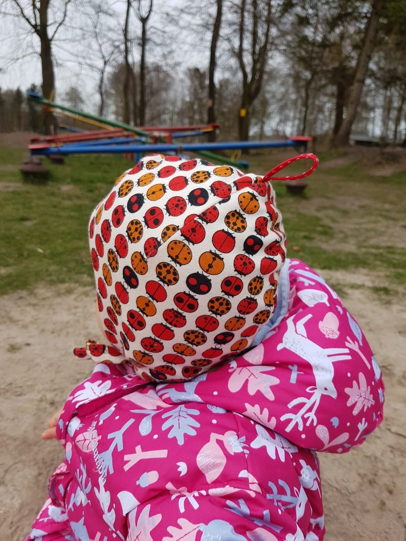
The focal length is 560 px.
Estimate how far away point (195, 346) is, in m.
0.477
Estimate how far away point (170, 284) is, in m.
0.454
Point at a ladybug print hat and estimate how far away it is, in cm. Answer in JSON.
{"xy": [184, 265], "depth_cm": 44.9}
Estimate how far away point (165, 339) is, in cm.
47.6
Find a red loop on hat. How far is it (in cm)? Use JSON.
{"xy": [288, 163], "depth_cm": 49.2}
